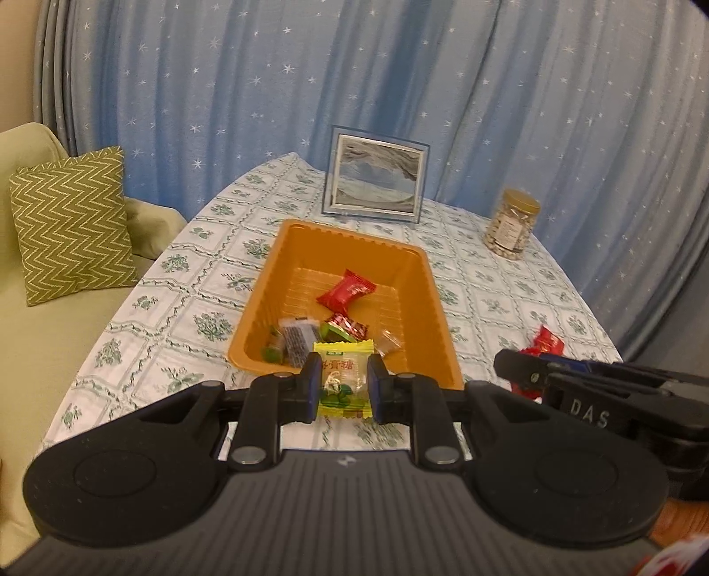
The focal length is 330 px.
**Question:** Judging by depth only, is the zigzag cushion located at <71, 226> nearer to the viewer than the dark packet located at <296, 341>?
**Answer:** no

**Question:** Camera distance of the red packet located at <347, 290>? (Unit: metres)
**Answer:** About 0.412 meters.

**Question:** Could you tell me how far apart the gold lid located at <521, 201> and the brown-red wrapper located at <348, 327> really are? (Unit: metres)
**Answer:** The distance is about 0.500 meters.

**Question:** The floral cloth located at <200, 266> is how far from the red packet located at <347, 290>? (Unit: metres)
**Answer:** Around 0.209 meters.

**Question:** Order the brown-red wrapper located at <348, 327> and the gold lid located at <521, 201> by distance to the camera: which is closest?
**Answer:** That's the brown-red wrapper.

